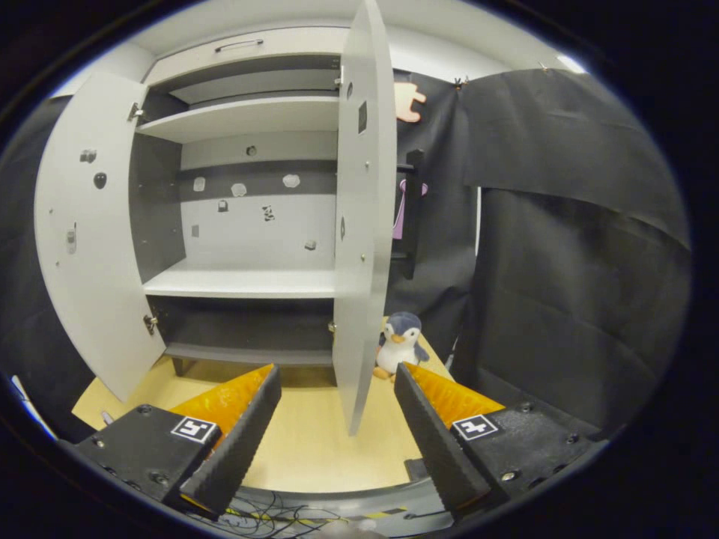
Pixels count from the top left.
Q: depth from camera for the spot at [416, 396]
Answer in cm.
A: 10.3 cm
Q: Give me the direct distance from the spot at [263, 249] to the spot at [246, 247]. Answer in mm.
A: 55 mm
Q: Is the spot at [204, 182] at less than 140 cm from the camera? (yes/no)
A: yes
